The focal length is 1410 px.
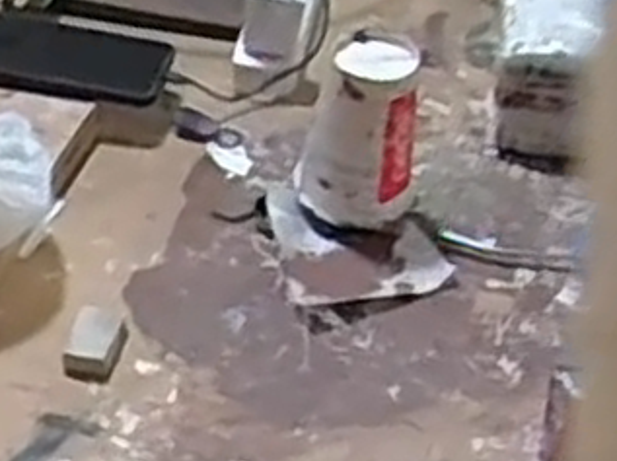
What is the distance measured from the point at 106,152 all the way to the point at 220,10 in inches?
8.61

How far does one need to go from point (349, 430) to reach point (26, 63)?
0.461 m

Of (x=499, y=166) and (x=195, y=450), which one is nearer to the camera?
(x=195, y=450)

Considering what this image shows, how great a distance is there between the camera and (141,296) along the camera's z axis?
3.291 feet

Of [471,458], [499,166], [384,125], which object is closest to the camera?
[471,458]

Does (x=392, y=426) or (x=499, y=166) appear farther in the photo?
(x=499, y=166)

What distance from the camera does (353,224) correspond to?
3.484 ft

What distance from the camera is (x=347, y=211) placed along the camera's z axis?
1055 mm

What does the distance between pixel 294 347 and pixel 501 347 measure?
0.140 m

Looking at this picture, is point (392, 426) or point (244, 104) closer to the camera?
point (392, 426)

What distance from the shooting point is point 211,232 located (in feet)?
3.520

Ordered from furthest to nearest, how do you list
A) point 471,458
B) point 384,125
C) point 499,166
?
1. point 499,166
2. point 384,125
3. point 471,458

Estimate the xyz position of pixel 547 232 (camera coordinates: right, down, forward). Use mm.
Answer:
(178, 2, 1060)

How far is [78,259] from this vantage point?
1.028 meters

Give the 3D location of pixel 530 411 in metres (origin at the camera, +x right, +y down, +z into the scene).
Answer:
(0.143, 0.117, 0.914)

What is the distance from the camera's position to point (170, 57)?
119.3 centimetres

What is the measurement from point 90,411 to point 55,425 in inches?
0.99

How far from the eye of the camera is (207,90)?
1189mm

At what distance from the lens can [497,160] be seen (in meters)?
1.136

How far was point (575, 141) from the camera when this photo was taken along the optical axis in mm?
1110

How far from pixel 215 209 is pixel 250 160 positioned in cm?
6.0

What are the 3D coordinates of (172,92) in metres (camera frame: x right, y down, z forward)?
(-0.114, -0.115, 1.174)

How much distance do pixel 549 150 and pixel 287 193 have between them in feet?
0.714
